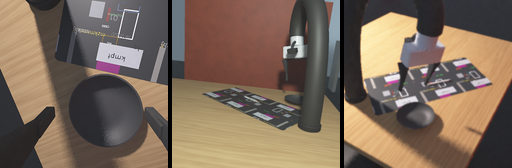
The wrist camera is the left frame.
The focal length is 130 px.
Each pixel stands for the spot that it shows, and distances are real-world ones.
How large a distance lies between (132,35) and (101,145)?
0.713 ft

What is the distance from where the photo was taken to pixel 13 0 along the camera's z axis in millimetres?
310

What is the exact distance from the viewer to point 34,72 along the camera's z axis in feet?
1.01

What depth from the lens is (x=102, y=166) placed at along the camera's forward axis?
276 mm

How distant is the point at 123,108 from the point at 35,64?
215 millimetres

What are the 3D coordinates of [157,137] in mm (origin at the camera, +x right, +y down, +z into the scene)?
(143, 104, 237)

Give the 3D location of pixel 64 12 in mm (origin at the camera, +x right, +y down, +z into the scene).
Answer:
(-38, -148, 274)

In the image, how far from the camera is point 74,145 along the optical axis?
29.2 centimetres

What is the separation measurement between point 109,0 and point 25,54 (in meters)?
0.21

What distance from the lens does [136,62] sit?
0.24 metres

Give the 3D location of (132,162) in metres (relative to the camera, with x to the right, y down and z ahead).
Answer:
(0.099, 0.162, 0.256)

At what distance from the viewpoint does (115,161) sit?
266 millimetres

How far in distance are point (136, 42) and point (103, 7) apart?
94 millimetres

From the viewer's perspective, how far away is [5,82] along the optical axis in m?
1.16

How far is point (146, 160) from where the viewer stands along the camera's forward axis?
0.25m

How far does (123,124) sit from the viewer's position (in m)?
0.25
